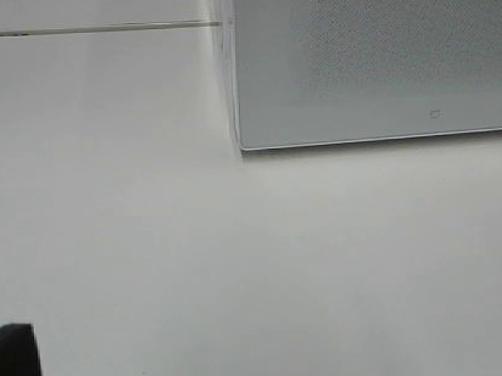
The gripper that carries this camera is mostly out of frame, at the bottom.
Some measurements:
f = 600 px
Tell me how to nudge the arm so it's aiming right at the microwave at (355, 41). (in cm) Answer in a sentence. Aligning the claw with the microwave at (355, 41) in the end effector's frame takes 5.6 centimetres to the right and 3.0 centimetres up.
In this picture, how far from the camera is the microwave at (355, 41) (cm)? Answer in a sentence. From the viewpoint of this photo, the microwave at (355, 41) is 44.7 centimetres away.
